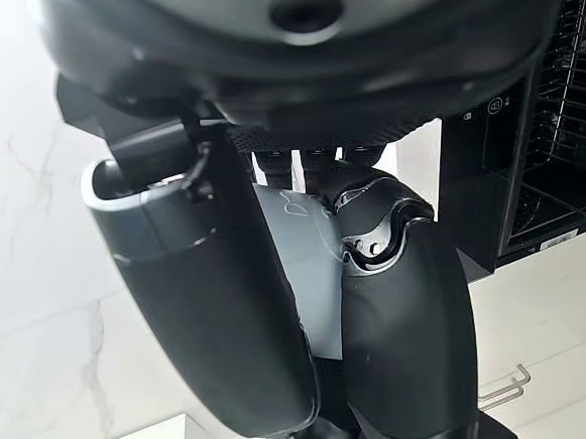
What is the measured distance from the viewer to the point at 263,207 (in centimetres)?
12.0

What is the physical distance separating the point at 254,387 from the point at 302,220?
6.6cm

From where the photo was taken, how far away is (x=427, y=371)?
0.322ft

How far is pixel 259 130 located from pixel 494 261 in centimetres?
45.4

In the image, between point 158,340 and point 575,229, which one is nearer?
point 158,340

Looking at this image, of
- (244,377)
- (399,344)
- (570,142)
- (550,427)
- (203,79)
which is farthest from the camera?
(550,427)

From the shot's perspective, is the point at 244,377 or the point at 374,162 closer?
the point at 244,377

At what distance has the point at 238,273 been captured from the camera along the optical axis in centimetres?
6.2

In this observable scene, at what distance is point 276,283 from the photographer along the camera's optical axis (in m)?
0.07

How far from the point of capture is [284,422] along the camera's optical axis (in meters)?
0.07

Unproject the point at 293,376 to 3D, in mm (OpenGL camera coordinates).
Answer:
(0, -39, -74)

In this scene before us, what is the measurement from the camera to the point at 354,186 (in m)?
0.13

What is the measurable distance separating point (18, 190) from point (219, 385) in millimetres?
768

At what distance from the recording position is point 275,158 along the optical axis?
0.453 ft

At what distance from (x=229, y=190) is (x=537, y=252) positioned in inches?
21.57

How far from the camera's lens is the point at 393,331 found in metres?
0.10

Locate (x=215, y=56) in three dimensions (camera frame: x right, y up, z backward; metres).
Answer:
(-0.011, 0.023, -0.044)
